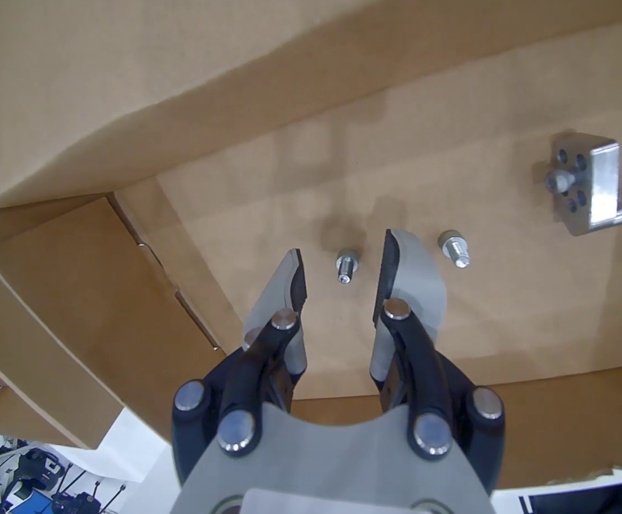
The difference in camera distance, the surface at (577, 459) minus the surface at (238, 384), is two inches.
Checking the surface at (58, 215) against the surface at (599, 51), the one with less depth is the surface at (599, 51).
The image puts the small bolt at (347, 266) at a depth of five inches.
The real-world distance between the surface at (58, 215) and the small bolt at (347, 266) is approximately six inches.
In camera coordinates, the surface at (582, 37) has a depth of three inches.
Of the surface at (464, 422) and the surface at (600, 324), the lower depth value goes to the surface at (464, 422).
